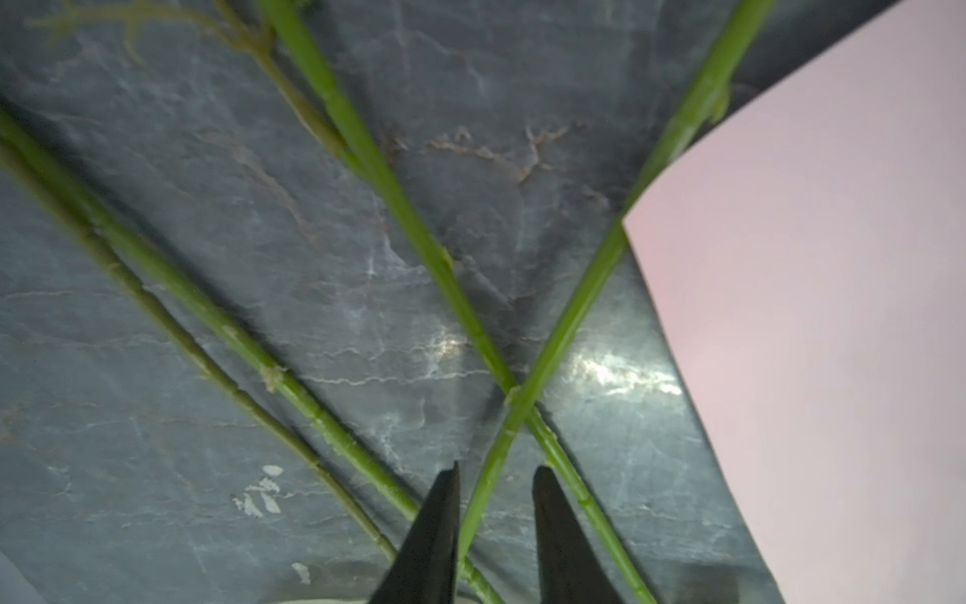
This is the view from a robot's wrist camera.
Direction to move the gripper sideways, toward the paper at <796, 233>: right.
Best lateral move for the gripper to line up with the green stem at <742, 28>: right.
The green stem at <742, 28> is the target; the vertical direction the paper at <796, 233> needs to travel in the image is up.
